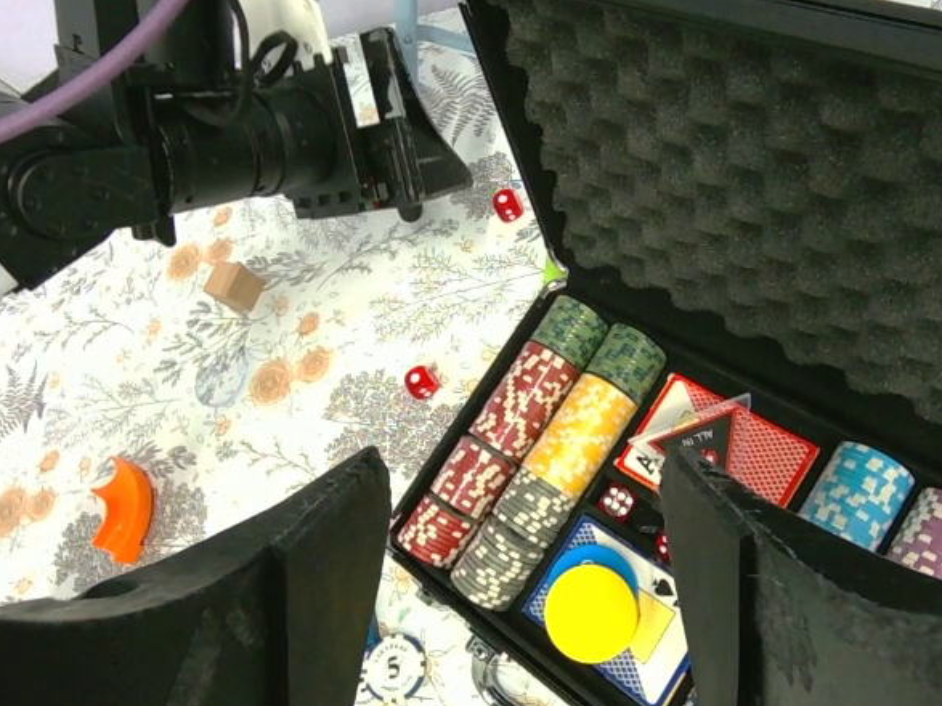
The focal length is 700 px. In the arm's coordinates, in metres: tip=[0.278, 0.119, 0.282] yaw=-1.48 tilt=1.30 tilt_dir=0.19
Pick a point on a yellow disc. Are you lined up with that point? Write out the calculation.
Yellow disc: at (589, 600)
Where the gripper would land if it went straight down: (699, 592)
Gap right in the picture ≈ -0.053 m
Gap up in the picture ≈ -0.006 m
Picture right, in the arm's axes = (cos(yaw), sin(yaw)) = (cos(-1.48), sin(-1.48)) = (0.091, -0.996)
Picture up, in the arm's axes = (-sin(yaw), cos(yaw)) = (0.996, 0.091)
Move = gap right × picture right + gap up × picture up = -0.053 × (0.091, -0.996) + (-0.006) × (0.996, 0.091) = (-0.011, 0.052) m
Goal = tip + move = (0.278, 0.119) + (-0.011, 0.052) = (0.267, 0.171) m
Distance to move = √((-0.011)² + 0.052²) = 0.053 m
Lined up (within 0.02 m)? 0.053 ≥ 0.02, so no
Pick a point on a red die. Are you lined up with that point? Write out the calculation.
Red die: at (504, 199)
Where the gripper would land if it went straight down: (699, 592)
Gap right in the picture ≈ -0.113 m
Gap up in the picture ≈ 0.282 m
Picture right, in the arm's axes = (cos(yaw), sin(yaw)) = (cos(-1.48), sin(-1.48)) = (0.091, -0.996)
Picture up, in the arm's axes = (-sin(yaw), cos(yaw)) = (0.996, 0.091)
Move = gap right × picture right + gap up × picture up = -0.113 × (0.091, -0.996) + 0.282 × (0.996, 0.091) = (0.271, 0.138) m
Goal = tip + move = (0.278, 0.119) + (0.271, 0.138) = (0.549, 0.257) m
Distance to move = √(0.271² + 0.138²) = 0.304 m
Lined up (within 0.02 m)? 0.304 ≥ 0.02, so no
